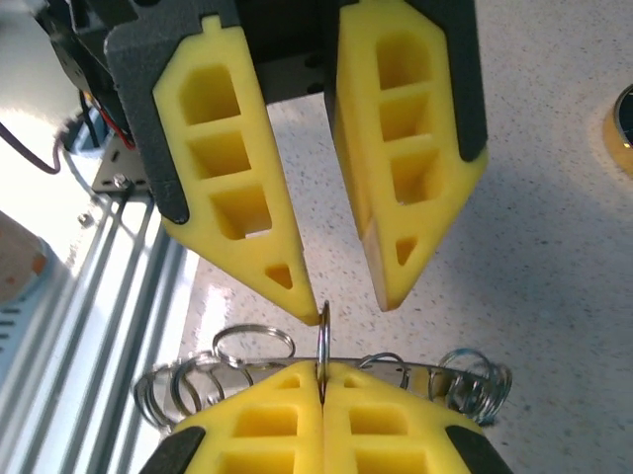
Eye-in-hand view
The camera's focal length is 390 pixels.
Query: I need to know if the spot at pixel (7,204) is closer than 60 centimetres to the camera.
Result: Yes.
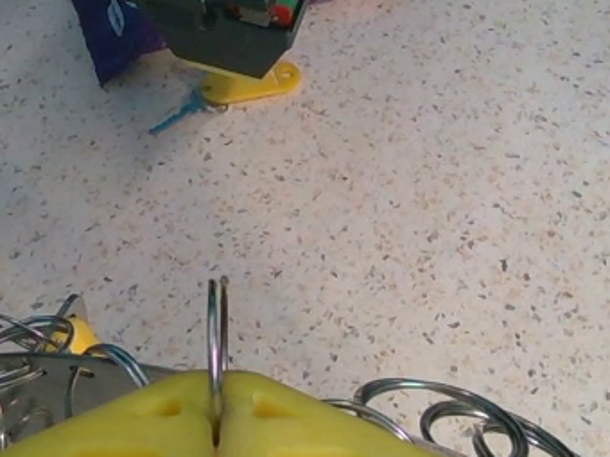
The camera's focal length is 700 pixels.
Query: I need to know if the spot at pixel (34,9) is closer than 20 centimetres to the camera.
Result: No.
